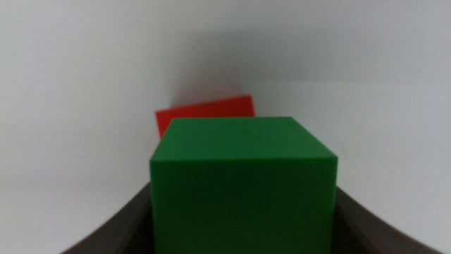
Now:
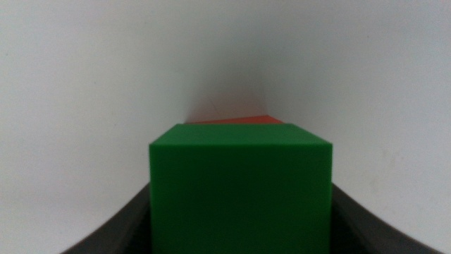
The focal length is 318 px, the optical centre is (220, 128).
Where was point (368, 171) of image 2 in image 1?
[338, 139]
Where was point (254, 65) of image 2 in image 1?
[228, 51]
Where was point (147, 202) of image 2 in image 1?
on the gripper
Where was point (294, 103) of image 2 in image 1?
[266, 82]
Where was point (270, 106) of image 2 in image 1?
[244, 87]
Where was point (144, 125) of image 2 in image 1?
[134, 110]
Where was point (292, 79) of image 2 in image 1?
[262, 61]
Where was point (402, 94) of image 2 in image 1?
[364, 68]
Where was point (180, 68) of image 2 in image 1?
[162, 58]
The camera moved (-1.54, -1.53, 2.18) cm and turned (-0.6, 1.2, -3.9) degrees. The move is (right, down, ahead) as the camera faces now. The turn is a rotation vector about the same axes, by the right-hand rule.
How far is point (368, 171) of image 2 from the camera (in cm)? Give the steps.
Same point in image 1: (338, 139)
Lens distortion: small
Corrected for the turn = (338, 139) rotated by (0.6, -1.2, 3.9) degrees = (330, 143)
Parallax in x = 330 - 368 = -38 px
Pixels from centre = 330 - 220 = 110 px
Depth = (focal length * move right - pixels from centre * move ahead) / parallax = (318 * (-1.54) - 110 * 2.18) / (-38) = (-489.72 - 239.8) / (-38) = -729.52 / (-38) = 19.2 cm
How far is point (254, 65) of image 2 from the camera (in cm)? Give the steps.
Same point in image 1: (228, 51)
Lens distortion: small
Corrected for the turn = (228, 51) rotated by (0.6, -1.2, 3.9) degrees = (227, 48)
Parallax in x = 227 - 254 = -27 px
Pixels from centre = 227 - 220 = 7 px
Depth = (focal length * move right - pixels from centre * move ahead) / parallax = (318 * (-1.54) - 7 * 2.18) / (-27) = (-489.72 - 15.26) / (-27) = -504.98 / (-27) = 18.7 cm
